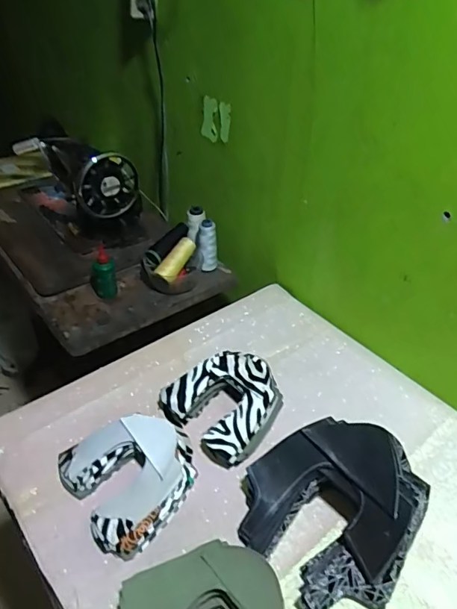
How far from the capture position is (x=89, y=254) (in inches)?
39.34

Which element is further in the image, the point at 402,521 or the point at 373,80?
the point at 373,80

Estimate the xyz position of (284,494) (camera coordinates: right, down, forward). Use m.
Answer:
(0.069, 0.236, 0.585)

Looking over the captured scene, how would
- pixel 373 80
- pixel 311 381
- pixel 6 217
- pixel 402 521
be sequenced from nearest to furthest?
pixel 402 521
pixel 373 80
pixel 311 381
pixel 6 217

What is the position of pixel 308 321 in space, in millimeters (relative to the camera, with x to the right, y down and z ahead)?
(152, 32, 903)

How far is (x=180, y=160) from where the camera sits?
1.15 metres

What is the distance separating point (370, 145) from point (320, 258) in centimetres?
25.2

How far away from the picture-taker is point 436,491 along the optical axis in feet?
2.08

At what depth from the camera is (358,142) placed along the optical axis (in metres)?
0.75

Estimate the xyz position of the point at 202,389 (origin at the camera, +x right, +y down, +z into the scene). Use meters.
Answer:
(-0.039, 0.130, 0.715)

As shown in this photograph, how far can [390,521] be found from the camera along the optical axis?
20.71 inches

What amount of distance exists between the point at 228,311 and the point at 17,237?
50.6cm

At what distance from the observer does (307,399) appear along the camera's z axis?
76.8 centimetres

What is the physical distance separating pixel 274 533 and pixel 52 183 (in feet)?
3.29

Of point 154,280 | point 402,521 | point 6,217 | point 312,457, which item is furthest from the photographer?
point 6,217

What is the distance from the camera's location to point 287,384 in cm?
78.8

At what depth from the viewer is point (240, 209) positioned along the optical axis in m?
1.07

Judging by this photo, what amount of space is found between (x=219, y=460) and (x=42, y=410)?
0.28 metres

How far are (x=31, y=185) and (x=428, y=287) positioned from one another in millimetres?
1000

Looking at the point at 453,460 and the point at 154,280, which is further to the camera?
the point at 154,280

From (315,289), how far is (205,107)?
0.43 meters

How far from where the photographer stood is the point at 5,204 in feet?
3.68

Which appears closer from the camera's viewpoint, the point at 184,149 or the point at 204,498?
the point at 204,498
